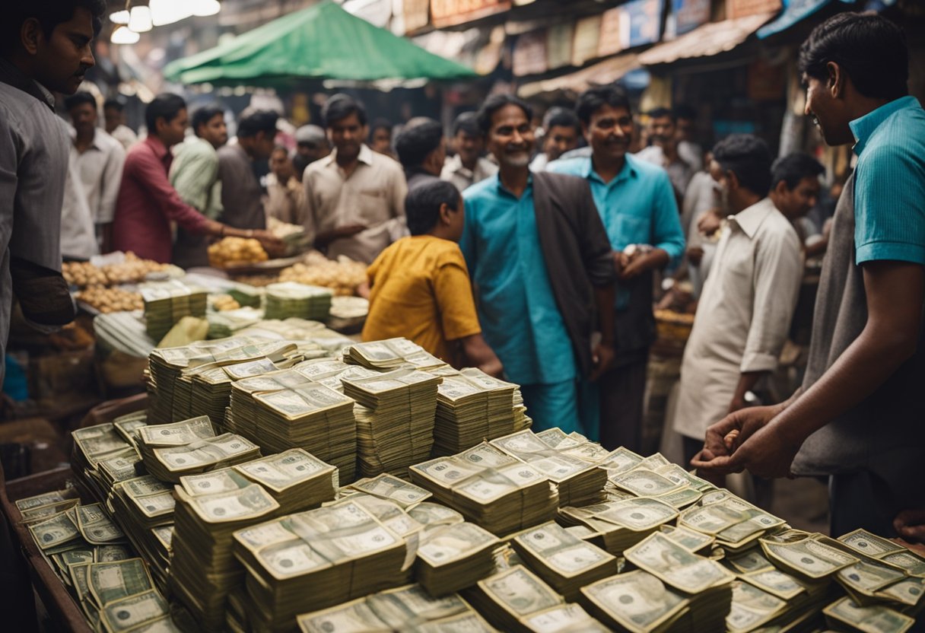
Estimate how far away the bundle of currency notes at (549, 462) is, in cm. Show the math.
Endpoints: (522, 430), (598, 497)
Real size ≈ 28.0 cm
Size in the image = √((598 - 522)² + (497 - 430)²) = 101 px
Focal length ≈ 760 px
Depth = focal length · real size / size in the image = 760 · 28.0 / 101 = 210.7 cm
